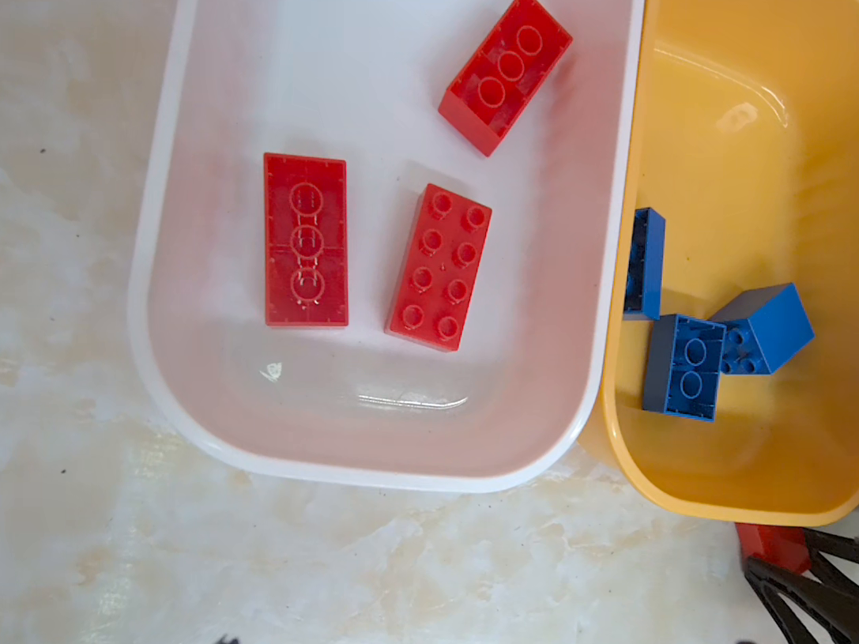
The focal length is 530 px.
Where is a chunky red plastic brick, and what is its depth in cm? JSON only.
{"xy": [492, 89], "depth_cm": 24.6}
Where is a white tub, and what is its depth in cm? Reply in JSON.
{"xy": [340, 4], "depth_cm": 24.2}
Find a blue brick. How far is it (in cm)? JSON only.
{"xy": [682, 376], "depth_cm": 27.2}
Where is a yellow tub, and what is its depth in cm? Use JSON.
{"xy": [777, 96], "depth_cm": 31.6}
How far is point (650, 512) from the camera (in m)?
0.293
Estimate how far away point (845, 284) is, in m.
0.288
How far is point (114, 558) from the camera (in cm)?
21.2
